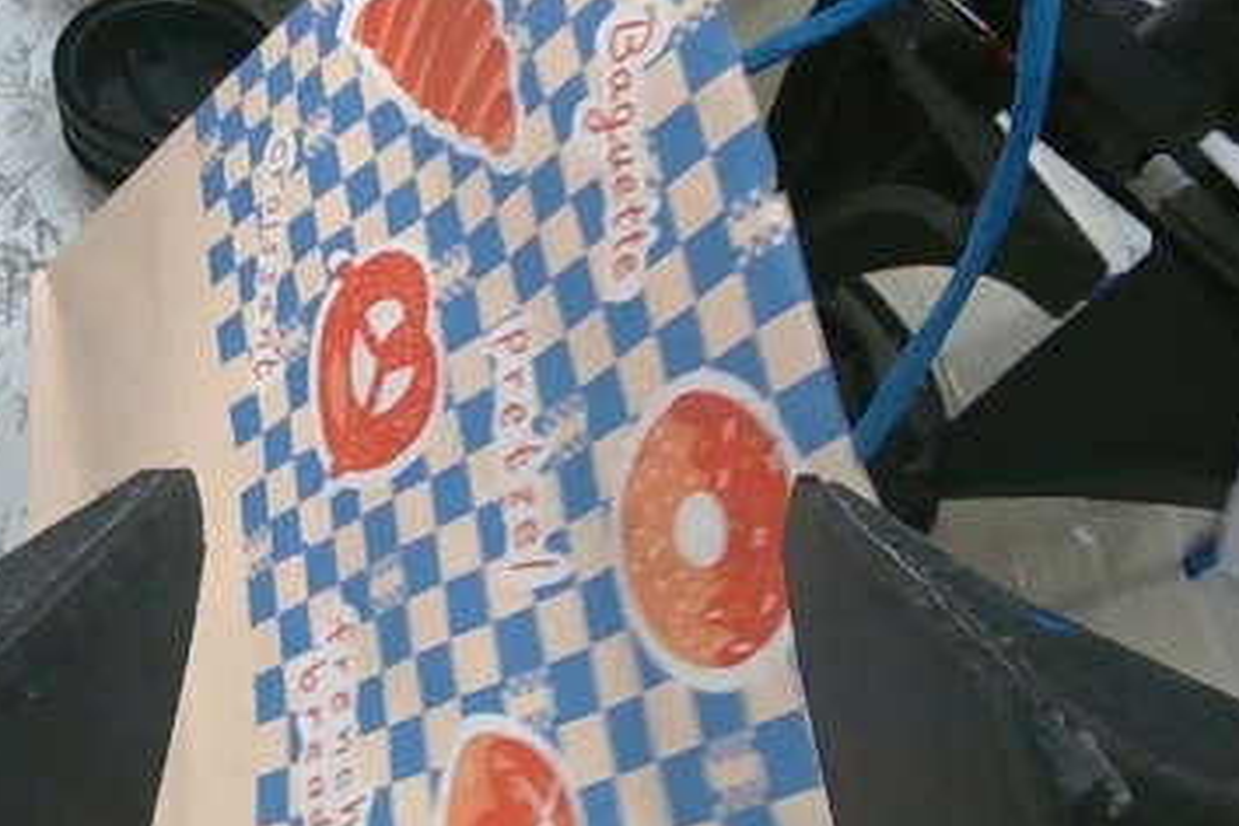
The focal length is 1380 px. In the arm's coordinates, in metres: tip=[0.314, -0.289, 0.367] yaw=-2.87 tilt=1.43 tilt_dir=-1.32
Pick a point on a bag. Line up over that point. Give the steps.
Bag: at (456, 302)
Spot straight below the gripper: (396, 766)
Offset right in the image ~ 0.004 m
Offset up in the image ~ 0.079 m
Image right, in the arm's axes = (cos(yaw), sin(yaw)) = (cos(-2.87), sin(-2.87)) = (-0.963, -0.268)
Image up, in the arm's axes = (-sin(yaw), cos(yaw)) = (0.268, -0.963)
Move = offset right * image right + offset up * image up = 0.004 * (-0.963, -0.268) + 0.079 * (0.268, -0.963) = (0.017, -0.077) m
New position = tip + move = (0.314, -0.289) + (0.017, -0.077) = (0.331, -0.366) m
Length of the move = sqrt(0.017**2 + (-0.077)**2) = 0.079 m
Already lined up (within 0.02 m)? 0.079 >= 0.02, so no
